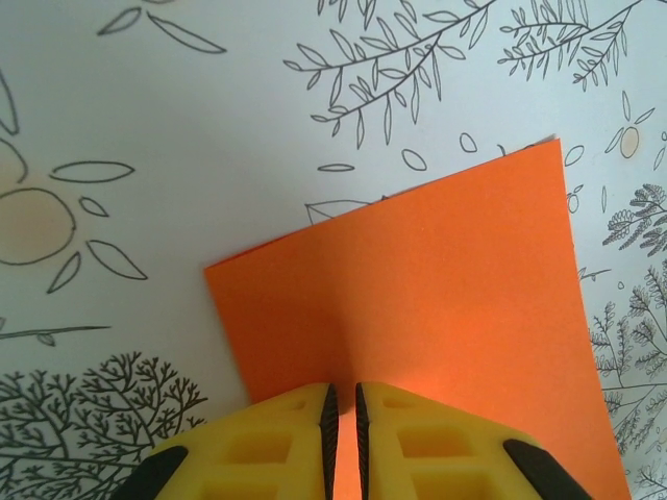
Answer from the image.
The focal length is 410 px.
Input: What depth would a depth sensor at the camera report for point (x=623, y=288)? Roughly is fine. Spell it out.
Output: one hundred forty millimetres
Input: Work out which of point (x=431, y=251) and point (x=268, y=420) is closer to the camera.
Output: point (x=268, y=420)
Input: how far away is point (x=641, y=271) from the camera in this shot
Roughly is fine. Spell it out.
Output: one hundred forty-three millimetres
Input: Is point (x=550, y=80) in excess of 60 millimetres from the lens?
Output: yes
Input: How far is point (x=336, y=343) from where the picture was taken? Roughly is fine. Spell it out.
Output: ninety millimetres
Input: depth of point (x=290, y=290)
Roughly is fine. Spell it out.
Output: eighty-two millimetres
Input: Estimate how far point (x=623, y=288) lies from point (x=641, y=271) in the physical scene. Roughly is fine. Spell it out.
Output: ten millimetres
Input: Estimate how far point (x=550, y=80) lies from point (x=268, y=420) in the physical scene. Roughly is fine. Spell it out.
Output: one hundred three millimetres
